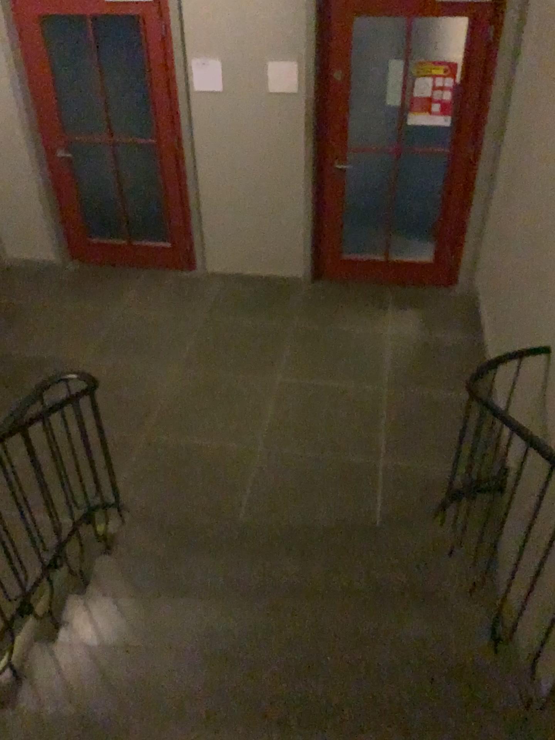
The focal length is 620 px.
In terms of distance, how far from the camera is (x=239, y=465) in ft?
11.8

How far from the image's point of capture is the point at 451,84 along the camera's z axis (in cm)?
425

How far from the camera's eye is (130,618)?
2316 mm

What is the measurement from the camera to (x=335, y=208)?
193 inches

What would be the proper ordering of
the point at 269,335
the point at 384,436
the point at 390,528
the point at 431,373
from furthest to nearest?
the point at 269,335 → the point at 431,373 → the point at 384,436 → the point at 390,528

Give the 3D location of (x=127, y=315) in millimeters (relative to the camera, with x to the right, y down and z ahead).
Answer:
(-1174, -370, 4891)

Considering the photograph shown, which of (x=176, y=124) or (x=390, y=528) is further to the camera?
(x=176, y=124)

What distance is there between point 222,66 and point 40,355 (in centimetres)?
242

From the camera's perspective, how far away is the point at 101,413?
3.94 m

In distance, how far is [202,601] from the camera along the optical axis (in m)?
2.45

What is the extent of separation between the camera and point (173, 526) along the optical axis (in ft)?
10.1

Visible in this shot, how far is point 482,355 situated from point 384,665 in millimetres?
2694

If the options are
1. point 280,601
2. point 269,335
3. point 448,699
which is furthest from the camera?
point 269,335

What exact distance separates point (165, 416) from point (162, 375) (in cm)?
41

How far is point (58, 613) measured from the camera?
7.63 ft

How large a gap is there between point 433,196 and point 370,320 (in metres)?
1.05

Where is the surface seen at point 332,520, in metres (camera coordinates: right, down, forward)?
(0.28, 0.80, 3.15)

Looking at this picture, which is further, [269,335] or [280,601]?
[269,335]

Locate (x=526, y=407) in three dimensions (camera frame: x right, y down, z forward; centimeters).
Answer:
(127, 23, 316)

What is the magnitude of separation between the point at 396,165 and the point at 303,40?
109cm

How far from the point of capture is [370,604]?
8.01 ft

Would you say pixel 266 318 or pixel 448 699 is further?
pixel 266 318

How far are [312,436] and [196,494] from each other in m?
0.81
